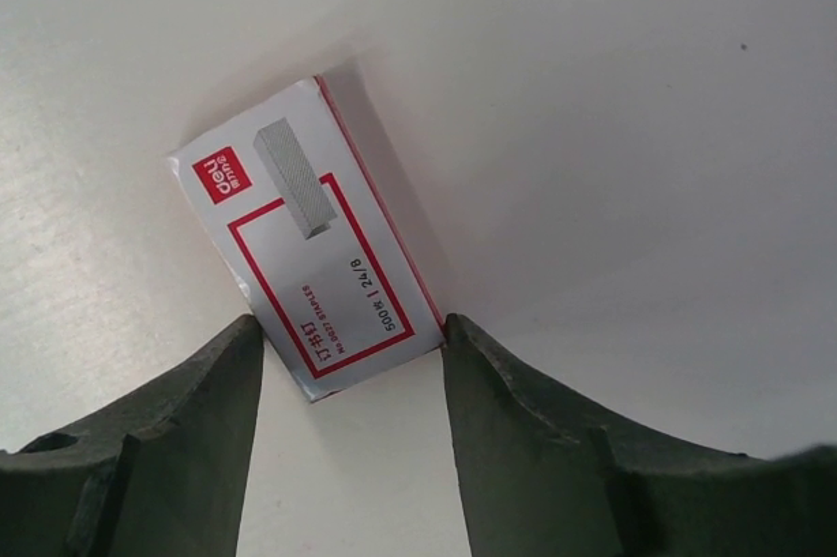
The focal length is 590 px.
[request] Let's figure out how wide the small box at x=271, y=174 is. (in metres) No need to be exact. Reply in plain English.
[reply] The small box at x=271, y=174 has a width of 0.04 metres.
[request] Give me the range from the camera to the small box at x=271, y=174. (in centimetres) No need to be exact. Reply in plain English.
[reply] The small box at x=271, y=174 sits 13 centimetres from the camera.
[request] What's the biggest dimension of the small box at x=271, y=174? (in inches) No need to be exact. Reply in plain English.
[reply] The length of the small box at x=271, y=174 is about 3 inches.
